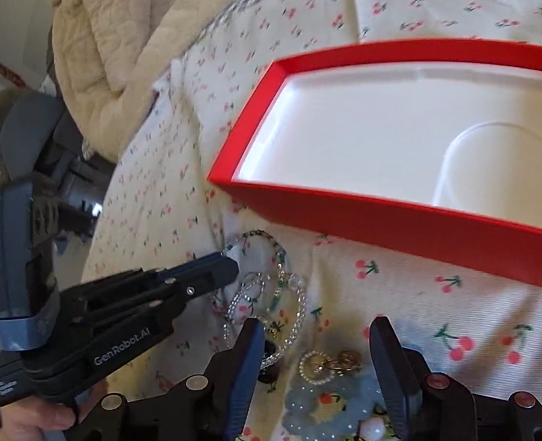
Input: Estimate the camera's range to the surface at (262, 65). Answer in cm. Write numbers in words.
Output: Twenty-eight centimetres
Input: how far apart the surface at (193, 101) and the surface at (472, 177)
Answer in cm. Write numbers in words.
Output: Thirty centimetres
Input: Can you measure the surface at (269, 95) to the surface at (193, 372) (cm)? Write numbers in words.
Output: Nineteen centimetres
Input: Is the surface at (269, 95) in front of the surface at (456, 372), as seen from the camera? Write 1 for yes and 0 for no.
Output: 0
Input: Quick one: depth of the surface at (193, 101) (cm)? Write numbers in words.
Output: Thirty-one centimetres
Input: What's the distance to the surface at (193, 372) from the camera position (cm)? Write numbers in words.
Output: Eighteen centimetres
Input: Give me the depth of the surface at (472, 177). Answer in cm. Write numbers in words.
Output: Ten centimetres
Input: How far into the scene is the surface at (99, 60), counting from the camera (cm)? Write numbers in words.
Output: Sixty centimetres
